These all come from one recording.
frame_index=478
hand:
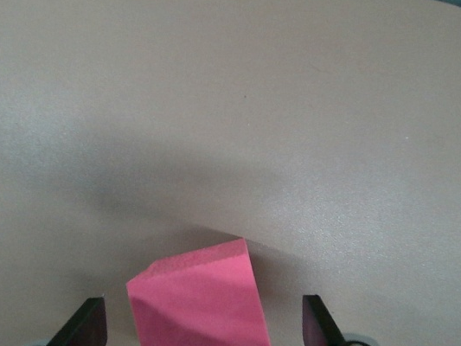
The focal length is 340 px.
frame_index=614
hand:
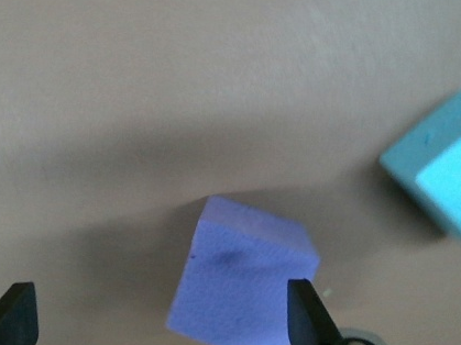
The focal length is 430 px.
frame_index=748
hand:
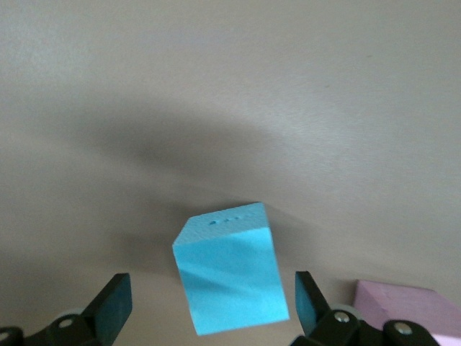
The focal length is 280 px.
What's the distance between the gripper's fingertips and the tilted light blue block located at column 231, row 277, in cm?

1.1 centimetres

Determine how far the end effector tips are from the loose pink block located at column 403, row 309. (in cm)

13.5 centimetres

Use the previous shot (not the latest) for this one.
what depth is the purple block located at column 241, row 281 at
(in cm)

20.1 centimetres

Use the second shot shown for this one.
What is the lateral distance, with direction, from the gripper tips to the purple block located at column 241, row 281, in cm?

right by 3.5 centimetres

